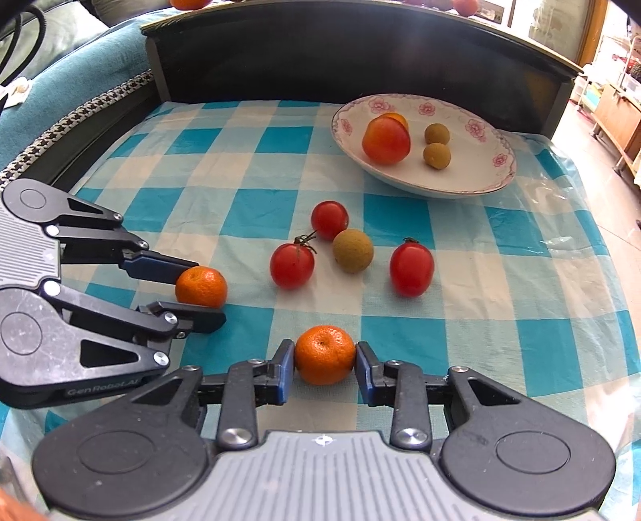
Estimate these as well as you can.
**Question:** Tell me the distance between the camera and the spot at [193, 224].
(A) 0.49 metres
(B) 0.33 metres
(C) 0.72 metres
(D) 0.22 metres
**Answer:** D

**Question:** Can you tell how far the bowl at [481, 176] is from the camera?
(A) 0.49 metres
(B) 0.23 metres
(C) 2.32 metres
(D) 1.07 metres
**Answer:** B

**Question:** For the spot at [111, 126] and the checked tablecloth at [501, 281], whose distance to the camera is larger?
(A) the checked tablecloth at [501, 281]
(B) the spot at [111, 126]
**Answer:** B

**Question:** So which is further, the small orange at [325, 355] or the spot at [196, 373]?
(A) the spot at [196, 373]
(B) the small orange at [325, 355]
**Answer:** B

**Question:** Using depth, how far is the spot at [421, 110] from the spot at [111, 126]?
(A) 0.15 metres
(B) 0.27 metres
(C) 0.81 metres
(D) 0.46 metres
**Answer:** D

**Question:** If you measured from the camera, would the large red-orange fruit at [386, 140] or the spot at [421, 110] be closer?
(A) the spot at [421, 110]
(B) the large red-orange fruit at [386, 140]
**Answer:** B

